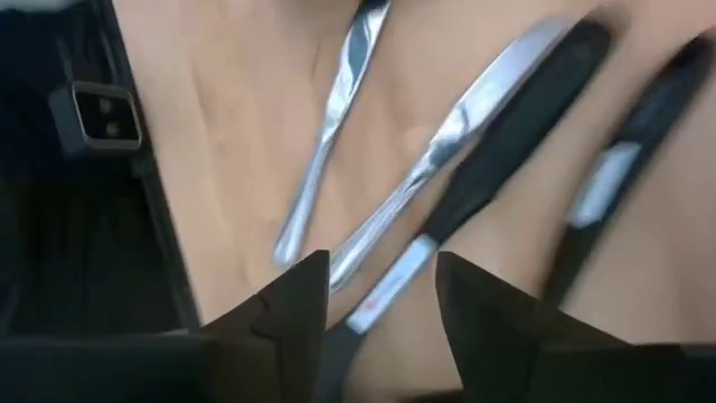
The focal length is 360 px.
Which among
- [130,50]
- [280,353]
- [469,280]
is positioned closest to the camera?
[280,353]

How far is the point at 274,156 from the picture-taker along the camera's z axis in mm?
264

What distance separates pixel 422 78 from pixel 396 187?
0.070 meters

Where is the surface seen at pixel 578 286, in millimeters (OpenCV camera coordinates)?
(132, 48, 213)

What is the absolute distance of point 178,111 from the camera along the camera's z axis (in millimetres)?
286

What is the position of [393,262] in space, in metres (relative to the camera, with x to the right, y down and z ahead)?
(0.026, 0.040, 0.247)

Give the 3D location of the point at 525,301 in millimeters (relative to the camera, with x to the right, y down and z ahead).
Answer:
(35, 20, 74)

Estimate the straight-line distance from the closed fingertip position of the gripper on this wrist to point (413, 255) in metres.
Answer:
0.113

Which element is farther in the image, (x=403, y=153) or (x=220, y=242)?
(x=220, y=242)

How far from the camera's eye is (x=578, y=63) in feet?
0.596

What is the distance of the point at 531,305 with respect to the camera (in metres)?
0.072

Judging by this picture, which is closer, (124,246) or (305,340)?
(305,340)

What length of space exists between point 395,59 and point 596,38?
10.7cm

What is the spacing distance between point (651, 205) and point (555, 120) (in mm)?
73

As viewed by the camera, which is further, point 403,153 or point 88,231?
point 88,231

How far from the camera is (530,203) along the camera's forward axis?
0.215 metres

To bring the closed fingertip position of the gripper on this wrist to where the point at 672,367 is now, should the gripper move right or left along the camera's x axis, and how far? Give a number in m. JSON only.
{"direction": "right", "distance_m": 0.022}

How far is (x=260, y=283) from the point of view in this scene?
0.285 metres

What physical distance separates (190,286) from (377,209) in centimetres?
17.9

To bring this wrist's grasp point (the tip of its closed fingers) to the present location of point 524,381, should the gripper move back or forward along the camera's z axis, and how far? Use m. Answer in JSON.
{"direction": "back", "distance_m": 0.047}

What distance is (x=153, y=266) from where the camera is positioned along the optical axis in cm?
31.4

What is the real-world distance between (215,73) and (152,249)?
159 millimetres

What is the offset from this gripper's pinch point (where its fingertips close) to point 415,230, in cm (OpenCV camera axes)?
(2.9, -0.1, 13.0)

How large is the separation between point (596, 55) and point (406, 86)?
0.101 metres

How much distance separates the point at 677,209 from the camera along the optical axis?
193mm

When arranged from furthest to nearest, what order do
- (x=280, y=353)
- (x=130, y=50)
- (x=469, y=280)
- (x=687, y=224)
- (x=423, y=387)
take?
(x=130, y=50) → (x=423, y=387) → (x=687, y=224) → (x=469, y=280) → (x=280, y=353)

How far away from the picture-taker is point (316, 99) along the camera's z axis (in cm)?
24.8
